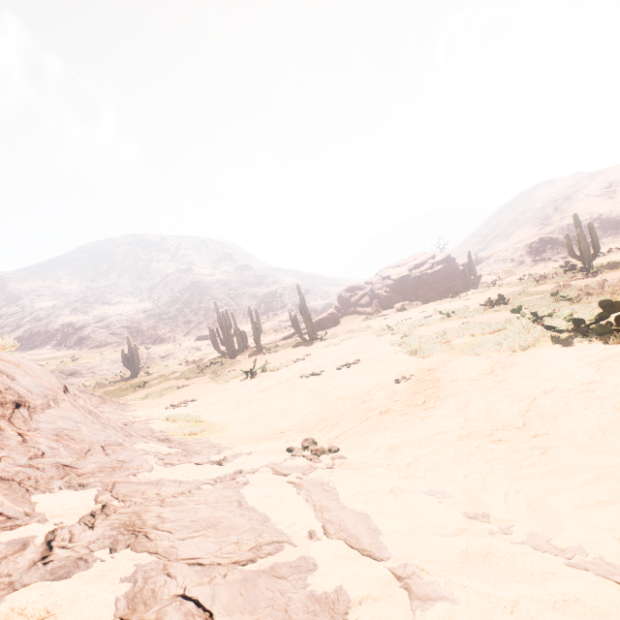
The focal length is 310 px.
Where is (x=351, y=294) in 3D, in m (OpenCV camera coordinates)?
(4.37, -1.59, 32.91)

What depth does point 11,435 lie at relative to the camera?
1815 millimetres

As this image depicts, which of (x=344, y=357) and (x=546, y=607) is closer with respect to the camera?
(x=546, y=607)

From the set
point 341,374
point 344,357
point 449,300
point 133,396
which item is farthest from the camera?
point 449,300

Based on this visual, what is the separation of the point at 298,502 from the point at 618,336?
18.4 feet

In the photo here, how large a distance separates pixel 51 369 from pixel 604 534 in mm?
41630

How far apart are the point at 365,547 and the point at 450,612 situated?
1.35 feet

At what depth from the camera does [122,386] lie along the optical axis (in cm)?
2336

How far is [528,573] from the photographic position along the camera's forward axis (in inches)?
47.9

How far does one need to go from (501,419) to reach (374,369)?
404 centimetres

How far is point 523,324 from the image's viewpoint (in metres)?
6.45

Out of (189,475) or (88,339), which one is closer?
(189,475)

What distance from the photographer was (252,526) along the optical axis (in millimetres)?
1387

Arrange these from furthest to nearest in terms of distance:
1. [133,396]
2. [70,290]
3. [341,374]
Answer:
1. [70,290]
2. [133,396]
3. [341,374]

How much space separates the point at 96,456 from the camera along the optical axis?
2.04 metres

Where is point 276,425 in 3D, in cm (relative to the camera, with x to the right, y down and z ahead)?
(-55, 190, 509)

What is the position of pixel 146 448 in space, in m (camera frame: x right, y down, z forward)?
(-1.40, 1.19, 2.67)

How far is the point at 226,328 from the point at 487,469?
2826 cm

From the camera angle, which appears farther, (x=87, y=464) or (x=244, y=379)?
(x=244, y=379)

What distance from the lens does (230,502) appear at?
64.3 inches

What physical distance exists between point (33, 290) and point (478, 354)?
98919 mm

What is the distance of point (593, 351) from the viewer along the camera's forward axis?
453 cm

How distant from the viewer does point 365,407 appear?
4.81m
